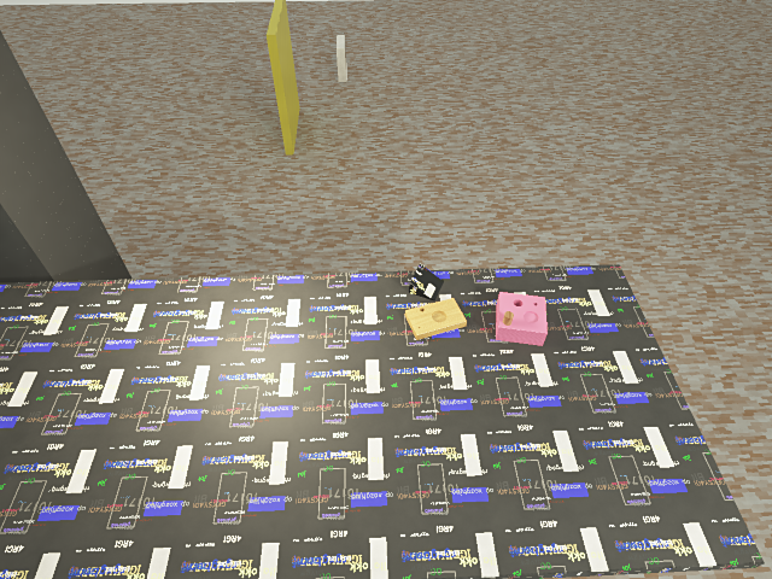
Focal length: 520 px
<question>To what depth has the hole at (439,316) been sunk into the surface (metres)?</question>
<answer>0.01 metres.</answer>
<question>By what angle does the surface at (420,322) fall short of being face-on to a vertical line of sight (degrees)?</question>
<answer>1 deg.</answer>
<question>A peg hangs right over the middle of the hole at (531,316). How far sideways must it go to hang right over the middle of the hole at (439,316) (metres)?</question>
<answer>0.18 metres.</answer>
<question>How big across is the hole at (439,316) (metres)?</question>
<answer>0.03 metres.</answer>
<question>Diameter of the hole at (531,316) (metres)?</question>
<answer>0.03 metres.</answer>
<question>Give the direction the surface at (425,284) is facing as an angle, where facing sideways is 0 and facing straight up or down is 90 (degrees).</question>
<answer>62 deg.</answer>
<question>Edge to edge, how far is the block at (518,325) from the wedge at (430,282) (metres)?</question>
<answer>0.13 metres.</answer>
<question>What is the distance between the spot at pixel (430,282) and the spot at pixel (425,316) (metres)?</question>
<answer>0.10 metres.</answer>
